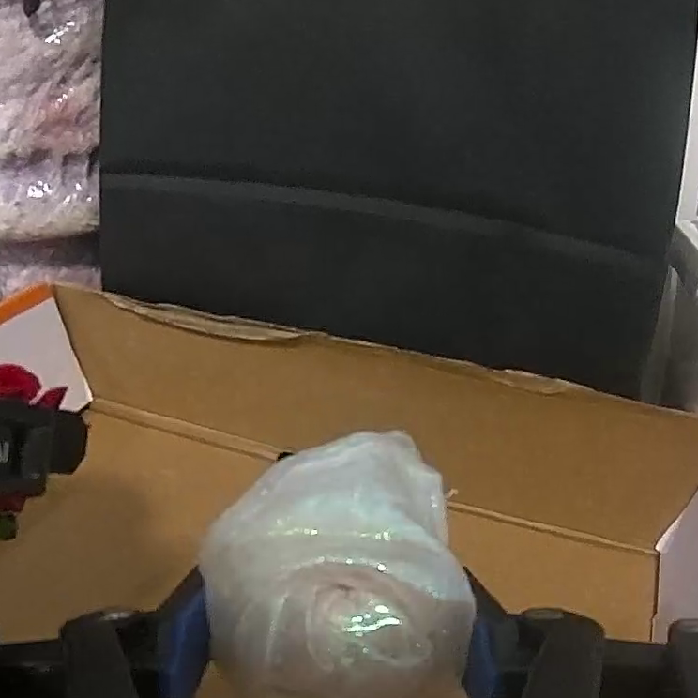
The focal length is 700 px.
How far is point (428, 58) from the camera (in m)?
0.23
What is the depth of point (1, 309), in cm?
30.1
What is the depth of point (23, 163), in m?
0.30
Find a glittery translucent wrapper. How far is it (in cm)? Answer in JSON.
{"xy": [341, 602], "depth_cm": 10.7}
